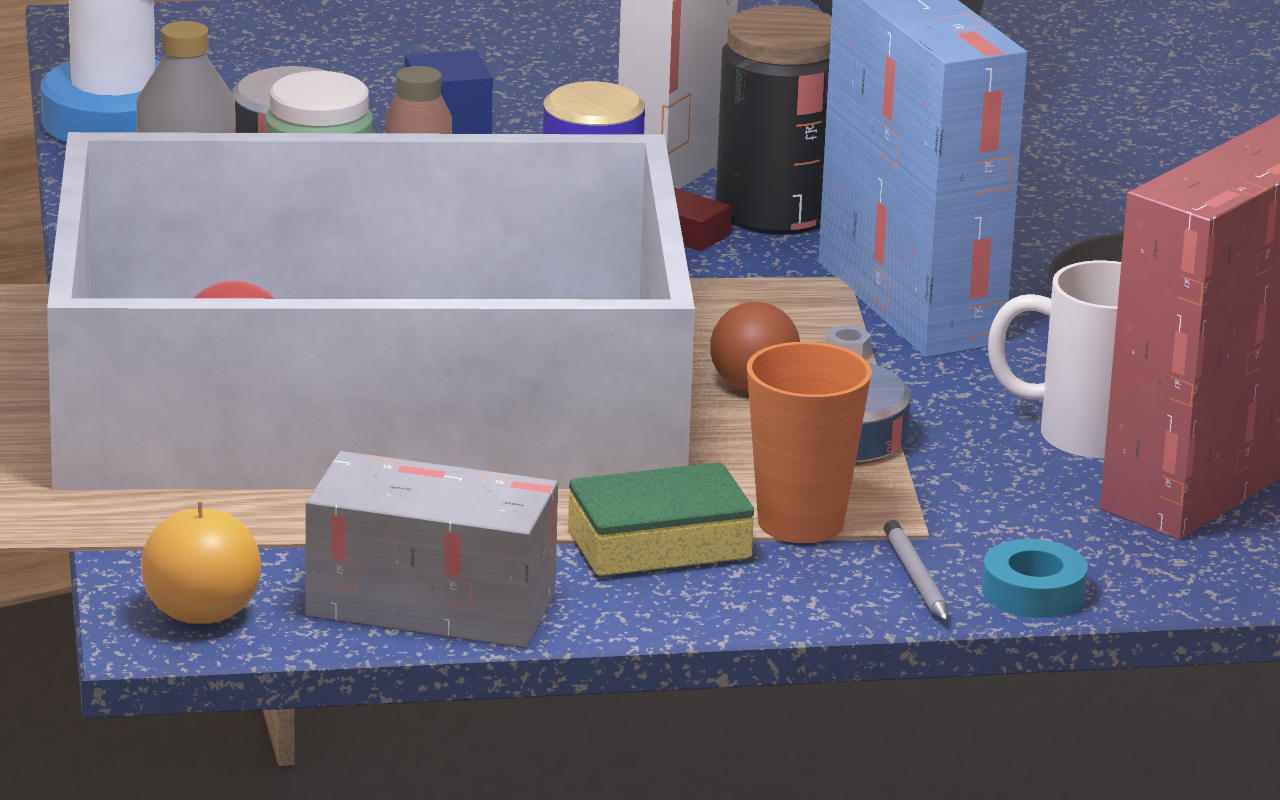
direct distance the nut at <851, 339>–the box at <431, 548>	0.46m.
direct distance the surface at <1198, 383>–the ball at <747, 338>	0.31m.
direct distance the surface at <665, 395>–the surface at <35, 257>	1.71m.
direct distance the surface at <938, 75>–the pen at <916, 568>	0.36m.
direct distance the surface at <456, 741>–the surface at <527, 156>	1.23m.
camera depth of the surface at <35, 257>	4.35m.
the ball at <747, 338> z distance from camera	2.86m.
